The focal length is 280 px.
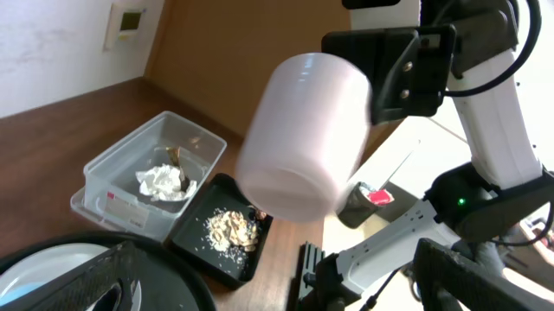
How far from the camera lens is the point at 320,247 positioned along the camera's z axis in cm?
79.5

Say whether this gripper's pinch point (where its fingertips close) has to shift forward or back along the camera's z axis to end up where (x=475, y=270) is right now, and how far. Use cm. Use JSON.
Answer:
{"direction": "back", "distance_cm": 2.6}

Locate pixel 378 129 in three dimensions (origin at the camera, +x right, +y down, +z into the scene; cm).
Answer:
(34.0, -9.1, 94.5)

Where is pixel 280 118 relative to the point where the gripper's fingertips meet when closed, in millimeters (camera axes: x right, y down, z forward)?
(2, -54, 58)

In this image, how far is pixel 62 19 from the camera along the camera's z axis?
0.607m

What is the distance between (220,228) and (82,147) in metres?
0.370

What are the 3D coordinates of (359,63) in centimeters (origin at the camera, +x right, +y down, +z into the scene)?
(5.8, -6.6, 19.9)

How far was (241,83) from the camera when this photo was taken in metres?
0.979

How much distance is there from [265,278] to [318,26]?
0.719 meters

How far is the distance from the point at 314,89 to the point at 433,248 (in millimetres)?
102

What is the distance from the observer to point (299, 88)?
160 millimetres

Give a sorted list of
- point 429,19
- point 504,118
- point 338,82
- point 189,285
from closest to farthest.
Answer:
point 338,82 → point 429,19 → point 504,118 → point 189,285

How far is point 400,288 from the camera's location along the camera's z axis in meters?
0.792

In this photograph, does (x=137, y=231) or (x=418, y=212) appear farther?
(x=137, y=231)

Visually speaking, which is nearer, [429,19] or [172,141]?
[429,19]

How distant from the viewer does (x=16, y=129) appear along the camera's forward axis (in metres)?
0.596

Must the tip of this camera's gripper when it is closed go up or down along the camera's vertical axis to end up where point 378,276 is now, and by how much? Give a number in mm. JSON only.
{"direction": "down", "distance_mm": 173}

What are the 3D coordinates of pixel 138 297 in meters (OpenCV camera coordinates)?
(-0.224, 0.228, 0.447)

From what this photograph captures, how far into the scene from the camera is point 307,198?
0.149m

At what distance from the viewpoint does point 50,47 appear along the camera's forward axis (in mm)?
616

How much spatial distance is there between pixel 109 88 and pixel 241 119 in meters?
0.435

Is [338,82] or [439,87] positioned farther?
[439,87]

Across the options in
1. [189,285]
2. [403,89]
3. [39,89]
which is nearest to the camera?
[403,89]

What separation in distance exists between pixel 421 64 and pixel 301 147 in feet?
0.508

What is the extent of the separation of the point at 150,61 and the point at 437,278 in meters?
1.133

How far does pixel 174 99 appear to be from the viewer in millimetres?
1026

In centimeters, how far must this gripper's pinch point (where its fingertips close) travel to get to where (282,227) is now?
70.4
